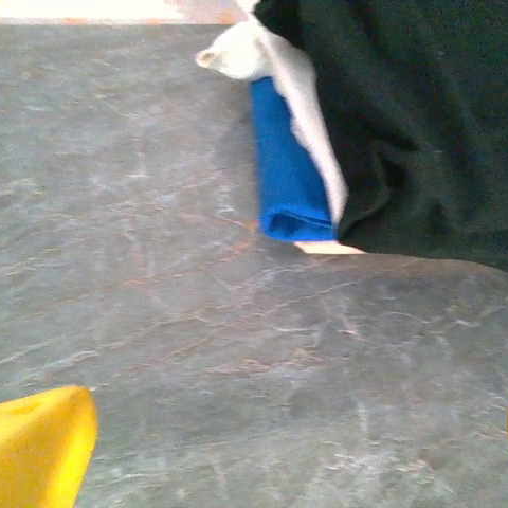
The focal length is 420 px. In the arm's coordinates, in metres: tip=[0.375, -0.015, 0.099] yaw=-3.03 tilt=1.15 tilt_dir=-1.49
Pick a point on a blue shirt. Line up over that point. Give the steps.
Blue shirt: at (288, 180)
Spot straight below the gripper: (291, 481)
Offset right in the picture ~ -0.005 m
Offset up in the picture ~ 0.121 m
Picture right, in the arm's axes = (cos(yaw), sin(yaw)) = (cos(-3.03), sin(-3.03)) = (-0.994, -0.111)
Picture up, in the arm's axes = (-sin(yaw), cos(yaw)) = (0.111, -0.994)
Move = offset right * picture right + offset up * picture up = -0.005 * (-0.994, -0.111) + 0.121 * (0.111, -0.994) = (0.018, -0.120) m
Target = tip + move = (0.375, -0.015) + (0.018, -0.120) = (0.393, -0.135) m
Length of the move = sqrt(0.018**2 + (-0.120)**2) = 0.121 m
Lined up already (within 0.02 m)? 0.121 >= 0.02, so no
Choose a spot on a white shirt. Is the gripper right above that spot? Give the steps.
White shirt: at (298, 96)
Spot straight below the gripper: (291, 481)
Offset right in the picture ~ -0.001 m
Offset up in the picture ~ 0.173 m
Picture right, in the arm's axes = (cos(yaw), sin(yaw)) = (cos(-3.03), sin(-3.03)) = (-0.994, -0.111)
Picture up, in the arm's axes = (-sin(yaw), cos(yaw)) = (0.111, -0.994)
Move = offset right * picture right + offset up * picture up = -0.001 * (-0.994, -0.111) + 0.173 * (0.111, -0.994) = (0.020, -0.172) m
Target = tip + move = (0.375, -0.015) + (0.020, -0.172) = (0.395, -0.187) m
Length of the move = sqrt(0.020**2 + (-0.172)**2) = 0.173 m
Lined up (within 0.02 m)? 0.173 >= 0.02, so no
